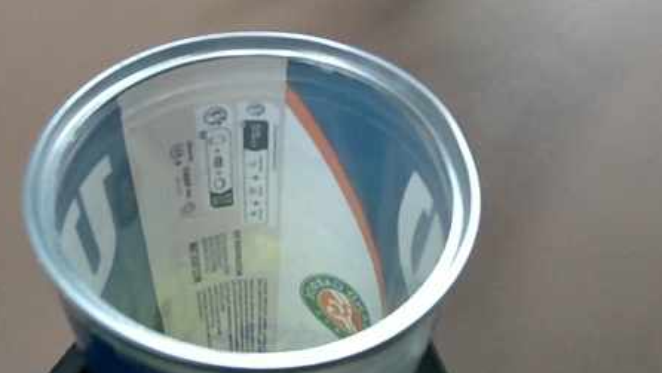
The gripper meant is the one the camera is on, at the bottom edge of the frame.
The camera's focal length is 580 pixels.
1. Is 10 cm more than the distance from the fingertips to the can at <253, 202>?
yes
